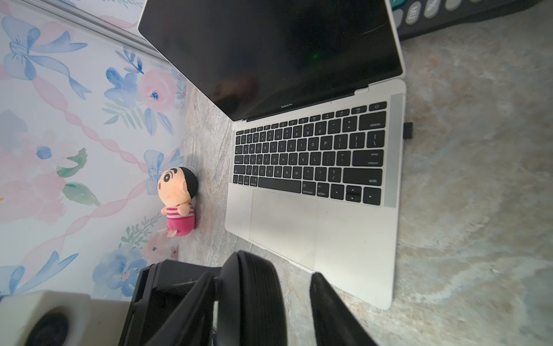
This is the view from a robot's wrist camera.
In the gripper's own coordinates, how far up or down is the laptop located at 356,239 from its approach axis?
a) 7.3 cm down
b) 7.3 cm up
a)
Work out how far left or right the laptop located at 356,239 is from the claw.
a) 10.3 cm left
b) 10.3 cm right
b)
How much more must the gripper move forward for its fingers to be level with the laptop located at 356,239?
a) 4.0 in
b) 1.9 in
a)
